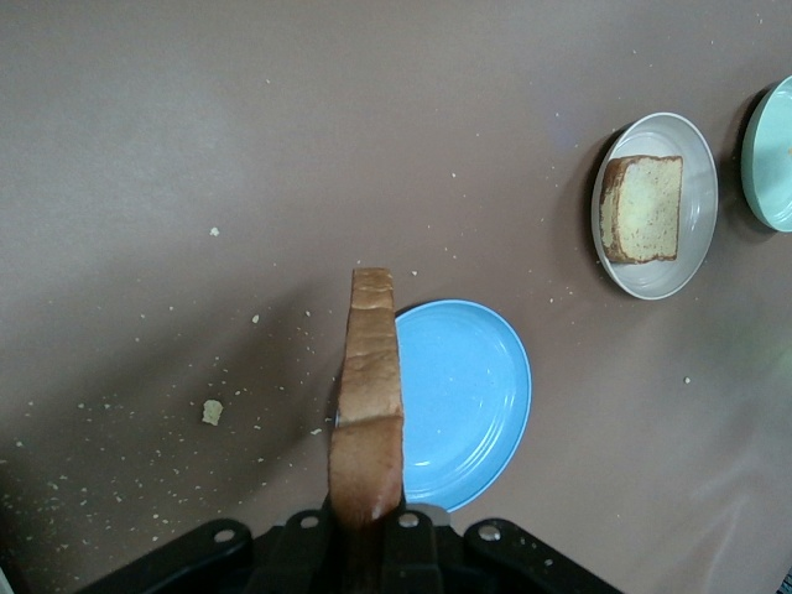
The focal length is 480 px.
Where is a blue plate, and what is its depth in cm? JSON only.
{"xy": [465, 371], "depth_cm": 44.5}
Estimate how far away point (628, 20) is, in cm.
47.9
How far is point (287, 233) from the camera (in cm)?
35.8
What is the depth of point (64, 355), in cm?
30.5
